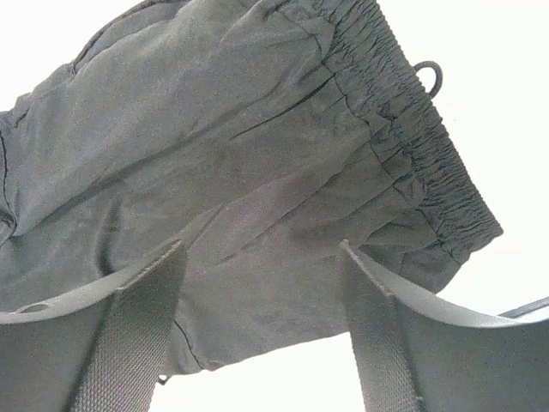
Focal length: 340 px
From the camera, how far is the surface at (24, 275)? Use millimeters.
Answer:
360 mm
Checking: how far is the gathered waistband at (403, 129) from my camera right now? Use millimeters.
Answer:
219 mm
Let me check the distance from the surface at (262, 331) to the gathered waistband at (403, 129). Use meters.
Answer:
0.249 m
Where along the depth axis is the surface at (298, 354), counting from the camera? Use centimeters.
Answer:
37.5 cm
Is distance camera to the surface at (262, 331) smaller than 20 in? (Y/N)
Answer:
Y
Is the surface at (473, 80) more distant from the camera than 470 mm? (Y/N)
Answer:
N
